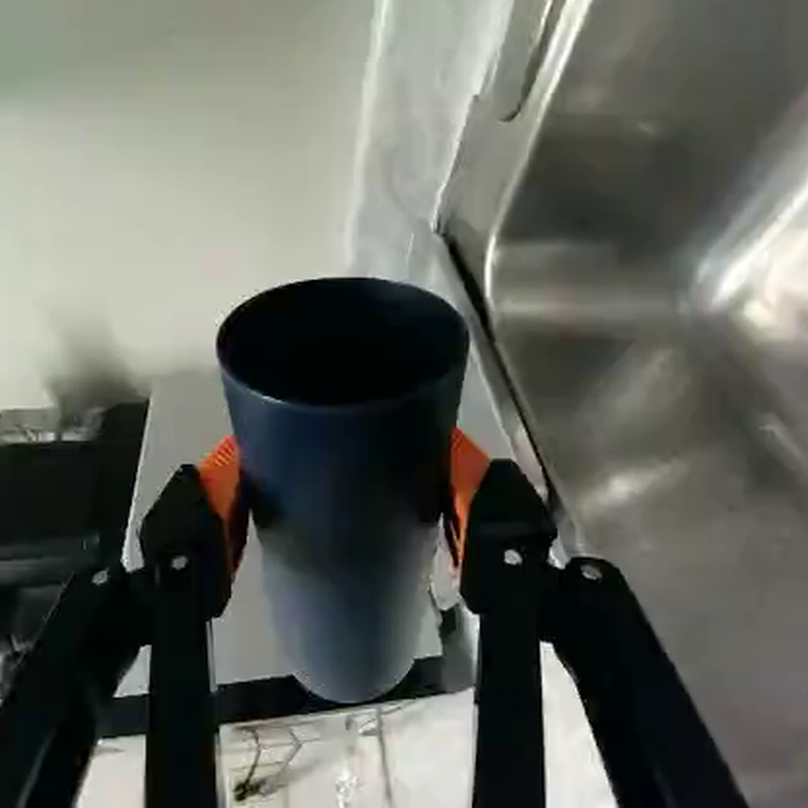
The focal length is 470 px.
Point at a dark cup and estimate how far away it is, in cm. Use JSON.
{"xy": [344, 370], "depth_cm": 16.7}
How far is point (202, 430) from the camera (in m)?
0.539
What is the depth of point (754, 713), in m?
0.220
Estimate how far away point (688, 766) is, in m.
0.079
